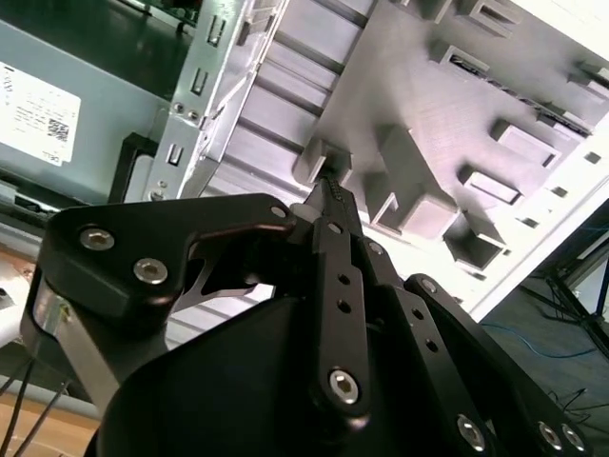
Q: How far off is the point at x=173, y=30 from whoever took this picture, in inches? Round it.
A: 12 inches.
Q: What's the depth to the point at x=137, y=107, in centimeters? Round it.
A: 18 centimeters.
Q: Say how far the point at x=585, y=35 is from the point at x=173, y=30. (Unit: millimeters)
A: 323 millimeters.
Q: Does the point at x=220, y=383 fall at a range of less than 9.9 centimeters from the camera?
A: Yep.
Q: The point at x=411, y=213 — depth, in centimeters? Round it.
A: 22 centimeters.
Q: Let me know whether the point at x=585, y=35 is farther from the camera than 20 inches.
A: Nope.
